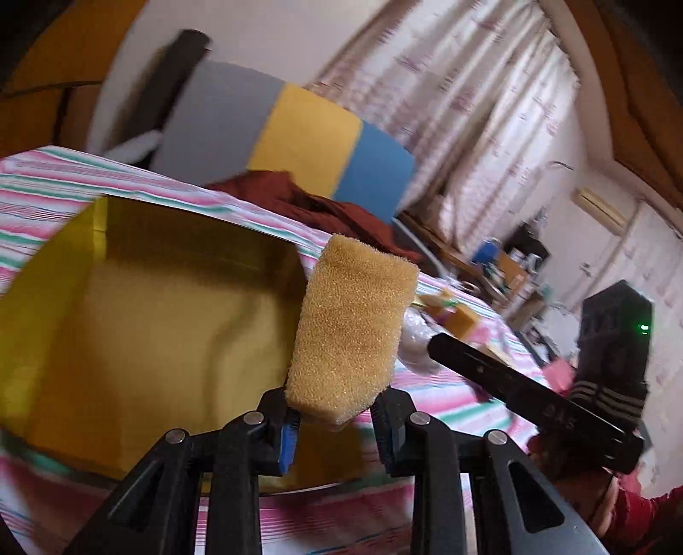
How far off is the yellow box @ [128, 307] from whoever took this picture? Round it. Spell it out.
eighteen centimetres
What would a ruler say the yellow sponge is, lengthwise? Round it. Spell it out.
six centimetres
